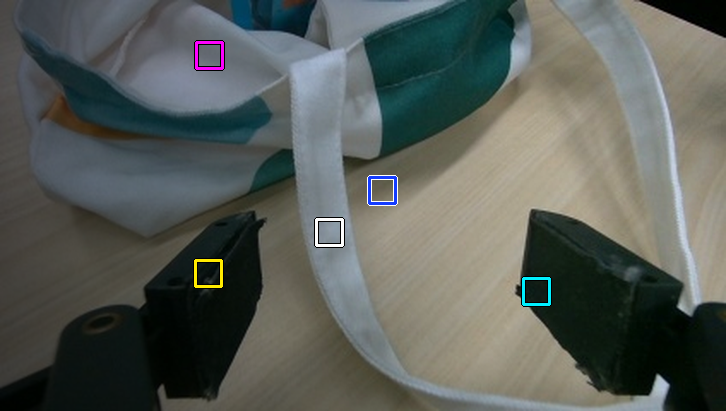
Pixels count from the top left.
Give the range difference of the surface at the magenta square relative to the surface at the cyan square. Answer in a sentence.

Behind the surface at the cyan square, at a greater camera distance, sits the surface at the magenta square, by 10.2 cm.

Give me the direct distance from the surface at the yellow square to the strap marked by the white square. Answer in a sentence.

In the real scene, the surface at the yellow square and the strap marked by the white square are separated by 6.7 cm, point to point.

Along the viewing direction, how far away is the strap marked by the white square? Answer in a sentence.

The z-distance from the camera to the strap marked by the white square is 13.6 cm.

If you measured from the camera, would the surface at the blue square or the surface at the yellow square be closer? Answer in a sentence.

Between the surface at the blue square and the surface at the yellow square, the one more in the foreground is the surface at the yellow square.

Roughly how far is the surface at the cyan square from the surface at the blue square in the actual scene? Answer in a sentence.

Taking depth into account, the surface at the cyan square and the surface at the blue square are 11.3 cm apart.

